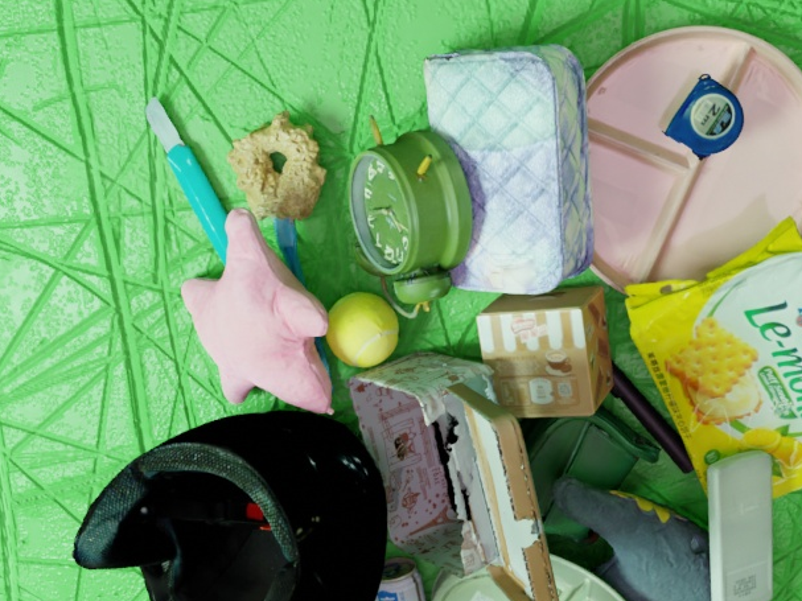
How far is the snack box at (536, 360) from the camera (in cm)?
104.4
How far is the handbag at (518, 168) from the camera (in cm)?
98.9
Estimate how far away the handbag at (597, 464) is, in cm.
110.7
